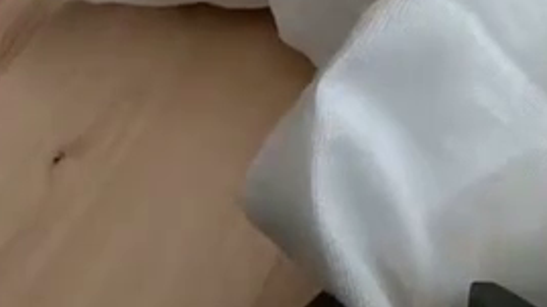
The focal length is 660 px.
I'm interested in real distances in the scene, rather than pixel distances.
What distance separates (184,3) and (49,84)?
0.143ft

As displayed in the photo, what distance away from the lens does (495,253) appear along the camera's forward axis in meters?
0.10

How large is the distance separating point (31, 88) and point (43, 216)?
0.135ft

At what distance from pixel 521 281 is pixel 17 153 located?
0.14 meters

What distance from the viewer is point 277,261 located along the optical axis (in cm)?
15.9

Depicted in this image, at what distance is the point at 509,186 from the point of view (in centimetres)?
9.9

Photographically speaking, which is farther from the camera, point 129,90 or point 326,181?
point 129,90

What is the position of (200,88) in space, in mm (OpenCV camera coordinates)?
(-20, -18, 188)

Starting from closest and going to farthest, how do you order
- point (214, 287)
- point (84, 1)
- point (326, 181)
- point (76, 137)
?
point (326, 181)
point (214, 287)
point (76, 137)
point (84, 1)

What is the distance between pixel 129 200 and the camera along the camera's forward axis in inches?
6.75

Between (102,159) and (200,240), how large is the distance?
0.118 ft

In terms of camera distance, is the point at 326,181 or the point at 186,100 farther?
the point at 186,100

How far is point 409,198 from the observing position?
95 mm

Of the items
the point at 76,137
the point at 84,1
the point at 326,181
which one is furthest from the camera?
the point at 84,1

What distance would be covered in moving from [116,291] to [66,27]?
0.09m

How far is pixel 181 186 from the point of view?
0.565ft

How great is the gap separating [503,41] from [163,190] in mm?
98

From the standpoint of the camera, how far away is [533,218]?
3.82 inches

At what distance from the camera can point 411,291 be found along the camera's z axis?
0.305ft

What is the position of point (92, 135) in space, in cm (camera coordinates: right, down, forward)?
(-4.8, -0.4, 18.3)

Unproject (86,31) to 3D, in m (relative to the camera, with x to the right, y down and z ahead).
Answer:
(-0.054, -0.035, 0.202)

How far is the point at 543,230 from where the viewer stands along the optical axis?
0.10 meters
